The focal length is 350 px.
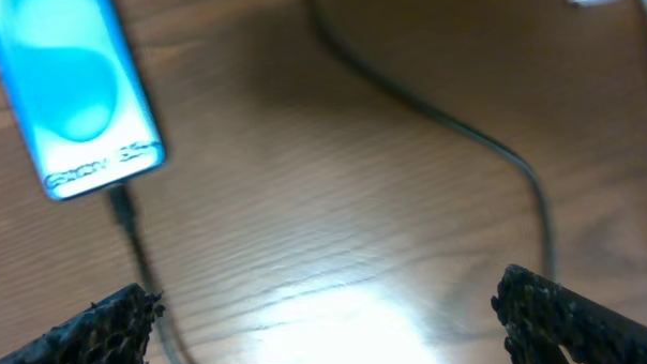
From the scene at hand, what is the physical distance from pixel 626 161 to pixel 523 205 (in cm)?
6.1

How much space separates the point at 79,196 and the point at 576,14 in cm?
30.6

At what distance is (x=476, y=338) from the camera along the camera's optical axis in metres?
0.208

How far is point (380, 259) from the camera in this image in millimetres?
206

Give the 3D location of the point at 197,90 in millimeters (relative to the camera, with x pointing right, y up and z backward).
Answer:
(-74, 54, -202)

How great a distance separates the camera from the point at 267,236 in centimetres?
20.6

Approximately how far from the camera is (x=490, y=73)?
0.198 metres

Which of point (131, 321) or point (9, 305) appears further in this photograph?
point (9, 305)

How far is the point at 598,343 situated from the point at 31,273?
0.276 meters

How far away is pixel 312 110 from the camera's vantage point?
0.202 metres

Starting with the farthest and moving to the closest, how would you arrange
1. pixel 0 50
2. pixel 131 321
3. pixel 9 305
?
pixel 9 305
pixel 0 50
pixel 131 321

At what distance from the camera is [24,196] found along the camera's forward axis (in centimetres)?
20.7

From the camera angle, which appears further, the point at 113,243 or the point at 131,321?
the point at 113,243

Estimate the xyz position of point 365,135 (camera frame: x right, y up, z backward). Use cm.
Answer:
(2.4, 2.7, -20.2)

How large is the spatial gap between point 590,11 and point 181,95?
23.6cm

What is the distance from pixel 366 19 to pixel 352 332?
0.601 ft

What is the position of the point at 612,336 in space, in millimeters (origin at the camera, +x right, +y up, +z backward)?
(52, -28, -64)

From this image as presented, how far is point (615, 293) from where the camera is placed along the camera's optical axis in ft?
0.672

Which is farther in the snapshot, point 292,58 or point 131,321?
point 292,58

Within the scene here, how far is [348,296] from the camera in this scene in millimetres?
207

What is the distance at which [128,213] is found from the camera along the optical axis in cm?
20.6

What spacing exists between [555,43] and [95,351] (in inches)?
9.66

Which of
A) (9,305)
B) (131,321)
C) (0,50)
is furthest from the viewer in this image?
(9,305)
